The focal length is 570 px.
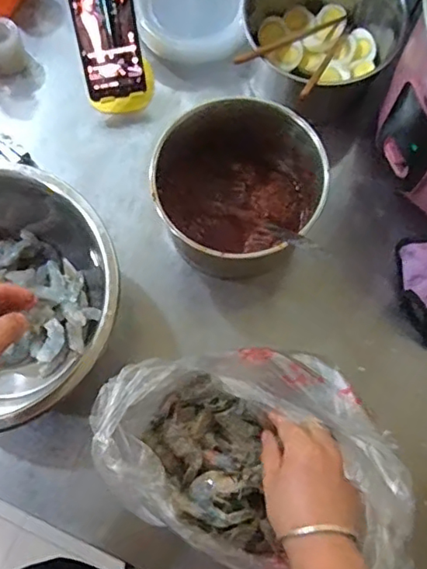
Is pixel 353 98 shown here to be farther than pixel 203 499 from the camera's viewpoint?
Yes

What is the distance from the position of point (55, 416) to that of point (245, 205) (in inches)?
13.59

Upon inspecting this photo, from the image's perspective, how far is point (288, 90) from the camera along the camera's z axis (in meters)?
0.76

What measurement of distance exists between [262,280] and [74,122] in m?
0.33

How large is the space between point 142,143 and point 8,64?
21.3 centimetres

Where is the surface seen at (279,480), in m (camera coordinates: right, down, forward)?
(0.057, 0.172, 0.490)

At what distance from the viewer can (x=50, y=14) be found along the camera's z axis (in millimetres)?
830

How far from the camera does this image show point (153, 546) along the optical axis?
23.66 inches

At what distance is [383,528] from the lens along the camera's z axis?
1.647ft

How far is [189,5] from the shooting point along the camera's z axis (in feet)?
2.64

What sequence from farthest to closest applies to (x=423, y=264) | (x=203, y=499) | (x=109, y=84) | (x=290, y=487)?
1. (x=109, y=84)
2. (x=423, y=264)
3. (x=203, y=499)
4. (x=290, y=487)

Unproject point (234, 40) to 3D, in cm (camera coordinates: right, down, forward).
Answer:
(2.5, -30.7, 74.1)

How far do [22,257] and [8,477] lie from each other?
0.26 meters

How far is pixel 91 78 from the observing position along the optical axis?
72.9 centimetres

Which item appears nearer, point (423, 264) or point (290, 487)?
point (290, 487)

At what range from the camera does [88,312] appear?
66.3 cm

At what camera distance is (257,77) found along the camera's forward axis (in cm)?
79.1

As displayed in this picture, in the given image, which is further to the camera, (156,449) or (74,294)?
(74,294)

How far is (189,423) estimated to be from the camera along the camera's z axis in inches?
23.11

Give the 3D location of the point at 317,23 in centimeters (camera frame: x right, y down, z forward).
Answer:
(13.8, -34.6, 78.8)

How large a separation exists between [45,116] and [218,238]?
29.7cm

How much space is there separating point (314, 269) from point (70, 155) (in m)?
0.35

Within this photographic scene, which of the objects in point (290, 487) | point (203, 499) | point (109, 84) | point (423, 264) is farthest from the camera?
point (109, 84)
